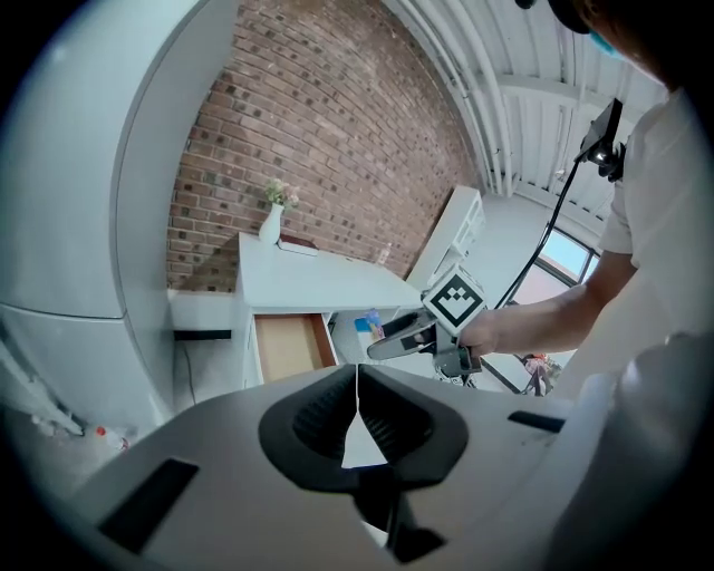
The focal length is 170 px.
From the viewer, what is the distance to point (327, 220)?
3.793ft

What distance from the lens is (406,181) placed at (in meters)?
1.39

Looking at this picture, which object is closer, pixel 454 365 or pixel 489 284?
pixel 454 365

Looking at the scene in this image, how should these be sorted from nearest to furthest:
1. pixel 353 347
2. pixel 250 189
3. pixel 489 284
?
pixel 250 189
pixel 353 347
pixel 489 284

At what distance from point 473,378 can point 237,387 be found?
2.88 metres

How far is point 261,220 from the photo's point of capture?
2.904ft

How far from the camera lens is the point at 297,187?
31.85 inches

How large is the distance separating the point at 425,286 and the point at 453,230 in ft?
2.55

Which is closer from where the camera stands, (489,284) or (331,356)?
(331,356)

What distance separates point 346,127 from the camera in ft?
2.77

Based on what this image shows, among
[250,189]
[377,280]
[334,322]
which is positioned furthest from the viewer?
[334,322]

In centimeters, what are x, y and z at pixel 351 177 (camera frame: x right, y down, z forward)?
(-5.1, -74.9, 107.7)

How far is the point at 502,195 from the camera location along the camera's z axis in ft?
7.98

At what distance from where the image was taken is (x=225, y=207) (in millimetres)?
723

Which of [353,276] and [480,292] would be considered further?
[353,276]

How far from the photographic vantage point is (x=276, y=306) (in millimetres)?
501

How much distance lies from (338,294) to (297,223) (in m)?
0.61

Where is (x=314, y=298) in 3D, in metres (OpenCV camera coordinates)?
(-0.173, 0.058, 0.631)

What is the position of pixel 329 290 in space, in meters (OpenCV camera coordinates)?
(-0.133, 0.033, 0.748)

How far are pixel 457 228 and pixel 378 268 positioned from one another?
1.15 metres

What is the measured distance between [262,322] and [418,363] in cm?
187.3

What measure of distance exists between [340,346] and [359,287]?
0.82 m

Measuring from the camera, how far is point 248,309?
1.647ft
